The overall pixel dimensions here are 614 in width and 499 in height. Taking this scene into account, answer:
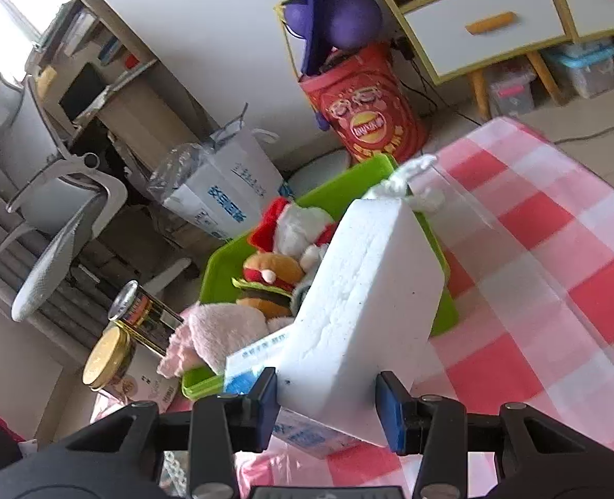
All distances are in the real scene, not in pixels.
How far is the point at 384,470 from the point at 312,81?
962 mm

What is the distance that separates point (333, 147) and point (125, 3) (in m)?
0.958

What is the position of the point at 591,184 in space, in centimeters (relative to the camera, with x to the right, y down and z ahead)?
(25.6, -6.6, 28.0)

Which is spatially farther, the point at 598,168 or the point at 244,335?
the point at 598,168

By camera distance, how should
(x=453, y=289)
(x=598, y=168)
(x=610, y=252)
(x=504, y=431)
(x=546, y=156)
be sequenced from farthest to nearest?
(x=598, y=168), (x=546, y=156), (x=453, y=289), (x=610, y=252), (x=504, y=431)

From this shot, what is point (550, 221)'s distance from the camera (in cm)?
28.5

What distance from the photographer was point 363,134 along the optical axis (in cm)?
105.2

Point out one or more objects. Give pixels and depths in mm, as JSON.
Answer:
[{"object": "white foam block", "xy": [364, 313], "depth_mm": 130}]

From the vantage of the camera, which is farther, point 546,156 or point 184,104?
point 184,104

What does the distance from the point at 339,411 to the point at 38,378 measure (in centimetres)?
188.8

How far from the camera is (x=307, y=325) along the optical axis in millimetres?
136

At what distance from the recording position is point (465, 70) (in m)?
0.825

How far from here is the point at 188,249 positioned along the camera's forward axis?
57.68 inches

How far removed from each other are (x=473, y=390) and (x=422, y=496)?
212mm

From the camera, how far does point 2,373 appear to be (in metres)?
1.263

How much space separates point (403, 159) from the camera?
1.081m

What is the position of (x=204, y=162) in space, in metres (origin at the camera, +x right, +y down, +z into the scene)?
(-0.312, -0.267, 1.135)

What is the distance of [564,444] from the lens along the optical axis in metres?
0.061
